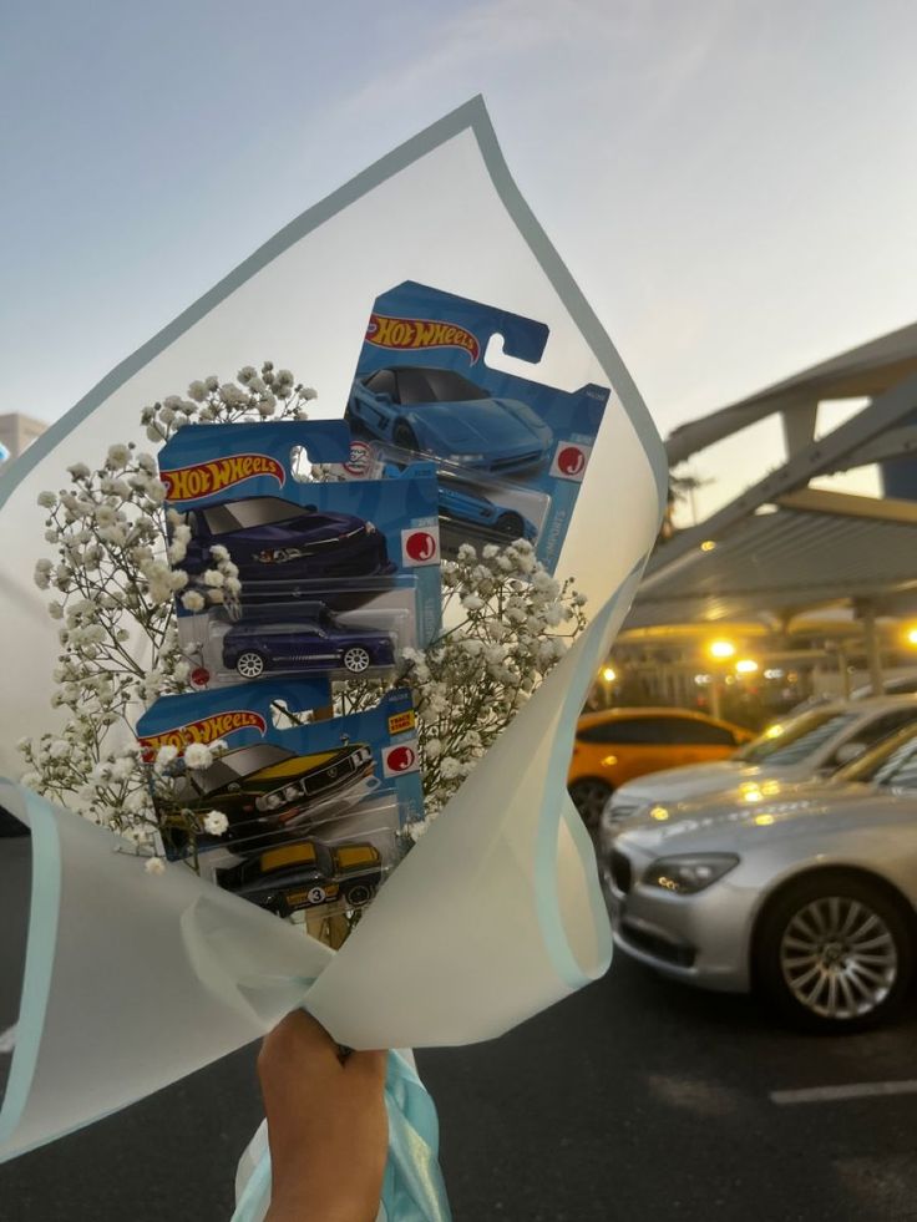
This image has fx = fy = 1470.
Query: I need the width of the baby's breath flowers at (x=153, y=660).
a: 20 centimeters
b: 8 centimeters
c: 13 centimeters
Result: a
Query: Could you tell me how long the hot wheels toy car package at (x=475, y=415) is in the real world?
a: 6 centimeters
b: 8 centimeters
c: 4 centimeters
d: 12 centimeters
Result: d
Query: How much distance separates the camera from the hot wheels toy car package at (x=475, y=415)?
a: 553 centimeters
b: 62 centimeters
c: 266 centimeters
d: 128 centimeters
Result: b
